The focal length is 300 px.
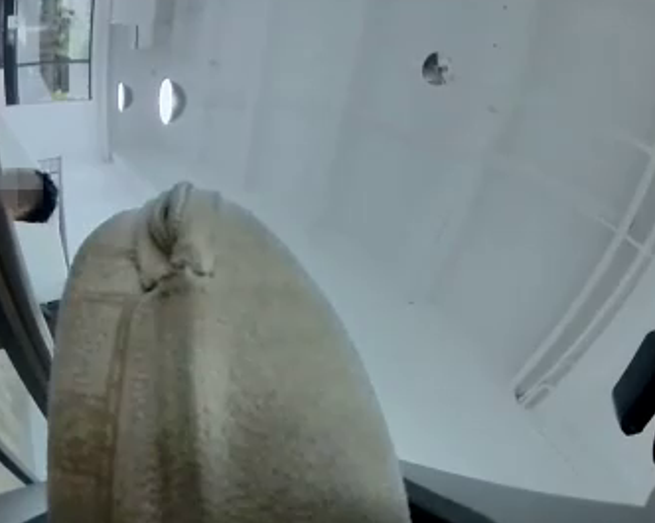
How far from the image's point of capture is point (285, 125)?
3474mm

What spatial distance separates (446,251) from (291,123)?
7.317ft

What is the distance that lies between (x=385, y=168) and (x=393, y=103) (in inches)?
22.85

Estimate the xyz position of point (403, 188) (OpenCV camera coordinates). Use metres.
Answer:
(0.673, -0.644, 2.714)

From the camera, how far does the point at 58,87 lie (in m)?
4.012

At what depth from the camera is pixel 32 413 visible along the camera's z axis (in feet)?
6.108

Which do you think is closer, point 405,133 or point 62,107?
point 405,133

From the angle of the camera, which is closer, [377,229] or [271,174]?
[377,229]

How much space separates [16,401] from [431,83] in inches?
170.29

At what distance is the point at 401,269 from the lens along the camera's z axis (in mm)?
2807

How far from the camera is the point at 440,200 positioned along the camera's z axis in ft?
8.175

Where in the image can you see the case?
[212, 447]

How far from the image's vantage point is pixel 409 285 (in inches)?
108.81

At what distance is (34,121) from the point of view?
12.317 feet

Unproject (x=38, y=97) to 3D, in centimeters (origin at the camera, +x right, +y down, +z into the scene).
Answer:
(-510.2, -348.0, 375.7)

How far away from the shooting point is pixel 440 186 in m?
2.477

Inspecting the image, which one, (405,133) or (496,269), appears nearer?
(496,269)

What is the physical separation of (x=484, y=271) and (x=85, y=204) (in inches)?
180.74
